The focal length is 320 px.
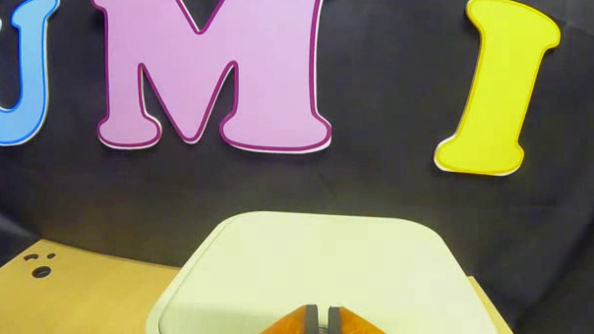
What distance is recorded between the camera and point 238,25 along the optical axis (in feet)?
1.139

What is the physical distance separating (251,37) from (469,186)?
38.7 centimetres

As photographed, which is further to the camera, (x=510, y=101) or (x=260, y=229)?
(x=510, y=101)

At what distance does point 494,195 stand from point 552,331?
1.532 ft

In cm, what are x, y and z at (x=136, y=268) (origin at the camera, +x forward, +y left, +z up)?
(59.8, 35.6, -24.6)

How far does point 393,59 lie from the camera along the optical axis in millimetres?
356

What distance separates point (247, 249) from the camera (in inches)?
9.36

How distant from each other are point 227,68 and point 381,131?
216 millimetres

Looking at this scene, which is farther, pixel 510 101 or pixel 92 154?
pixel 92 154

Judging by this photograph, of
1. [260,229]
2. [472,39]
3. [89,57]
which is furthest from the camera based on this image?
[89,57]

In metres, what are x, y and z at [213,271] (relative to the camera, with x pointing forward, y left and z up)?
(0.204, 0.059, -0.081)

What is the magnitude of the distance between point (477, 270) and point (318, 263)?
0.480 metres

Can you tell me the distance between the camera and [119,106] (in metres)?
0.399

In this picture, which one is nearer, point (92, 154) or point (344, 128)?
point (344, 128)

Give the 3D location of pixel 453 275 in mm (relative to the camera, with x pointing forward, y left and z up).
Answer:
(196, -112, -89)

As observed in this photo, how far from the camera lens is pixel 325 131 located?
403mm

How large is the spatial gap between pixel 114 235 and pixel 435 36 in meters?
0.668

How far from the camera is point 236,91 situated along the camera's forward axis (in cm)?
38.6

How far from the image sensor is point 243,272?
205mm

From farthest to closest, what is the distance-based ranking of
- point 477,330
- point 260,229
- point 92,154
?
point 92,154, point 260,229, point 477,330

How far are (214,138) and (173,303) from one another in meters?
0.289

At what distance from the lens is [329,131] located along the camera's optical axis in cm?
40.3

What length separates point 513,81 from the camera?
1.130 feet
